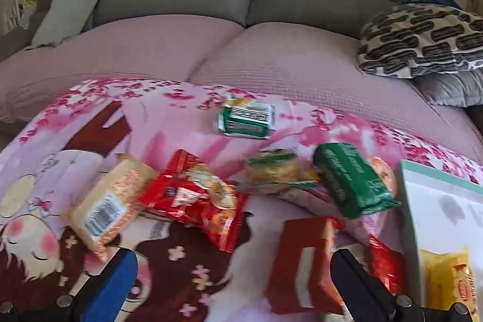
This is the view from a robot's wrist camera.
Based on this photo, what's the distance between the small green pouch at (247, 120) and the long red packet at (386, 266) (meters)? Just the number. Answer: 0.205
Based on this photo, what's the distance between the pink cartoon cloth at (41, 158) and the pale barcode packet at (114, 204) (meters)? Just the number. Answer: 0.170
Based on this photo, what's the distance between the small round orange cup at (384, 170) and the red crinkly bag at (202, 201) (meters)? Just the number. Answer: 0.186
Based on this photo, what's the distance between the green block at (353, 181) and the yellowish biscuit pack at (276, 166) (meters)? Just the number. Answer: 0.068
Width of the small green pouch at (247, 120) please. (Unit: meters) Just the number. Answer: 0.064
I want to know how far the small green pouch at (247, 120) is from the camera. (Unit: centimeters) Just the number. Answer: 25.9
